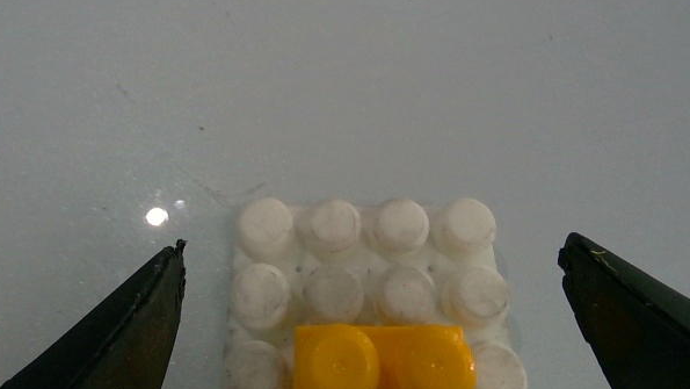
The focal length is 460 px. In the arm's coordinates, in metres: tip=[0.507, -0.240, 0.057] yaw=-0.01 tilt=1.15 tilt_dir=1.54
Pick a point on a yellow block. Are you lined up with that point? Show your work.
Yellow block: pixel (377, 367)
Where the gripper would land if it went straight down: (334, 321)
Error right in the picture: about 0.013 m
Error up in the picture: about -0.014 m
Picture right, in the arm's axes = (cos(yaw), sin(yaw)) = (cos(-0.01), sin(-0.01)) = (1.000, -0.010)
Picture up, in the arm's axes = (-sin(yaw), cos(yaw)) = (0.010, 1.000)
Move = error right * picture right + error up * picture up = 0.013 * (1.000, -0.010) + (-0.014) * (0.010, 1.000) = (0.013, -0.014) m
Goal = tip + move = (0.507, -0.240) + (0.013, -0.014) = (0.520, -0.254) m
Length of the move = sqrt(0.013^2 + (-0.014)^2) = 0.019 m
Lined up (within 0.02 m)? 0.019 < 0.02, so yes
